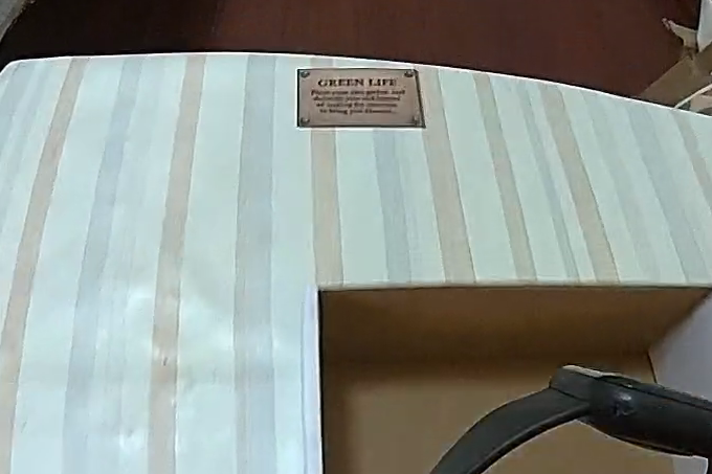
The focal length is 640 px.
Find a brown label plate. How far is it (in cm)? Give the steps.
Pixel: (345, 95)
Opposite edges: (297, 97), (420, 97)
Apparent size = 420 − 297 = 123 px
Real size ≈ 7.4 cm
Depth = focal length × real size ÷ apparent size = 640 × 7.4 ÷ 123 = 38.5 cm
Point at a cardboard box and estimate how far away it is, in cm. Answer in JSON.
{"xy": [415, 364], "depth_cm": 29.6}
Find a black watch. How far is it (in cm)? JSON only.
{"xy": [653, 416], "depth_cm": 11.4}
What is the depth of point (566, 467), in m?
0.285
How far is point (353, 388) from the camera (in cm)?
28.7
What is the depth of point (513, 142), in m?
0.369
